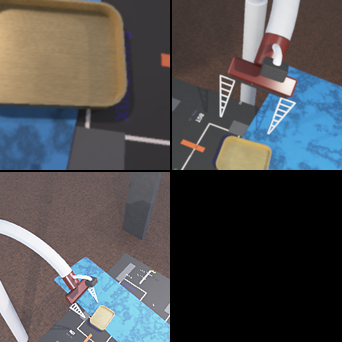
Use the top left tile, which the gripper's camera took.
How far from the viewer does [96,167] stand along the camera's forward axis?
20.6 centimetres

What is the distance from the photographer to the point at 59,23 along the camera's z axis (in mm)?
220

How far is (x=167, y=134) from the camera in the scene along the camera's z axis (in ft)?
0.736

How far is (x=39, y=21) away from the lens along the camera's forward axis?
0.217m

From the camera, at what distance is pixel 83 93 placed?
0.211m

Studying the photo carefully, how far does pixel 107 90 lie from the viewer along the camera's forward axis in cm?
21.6

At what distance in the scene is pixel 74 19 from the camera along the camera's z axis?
8.82 inches
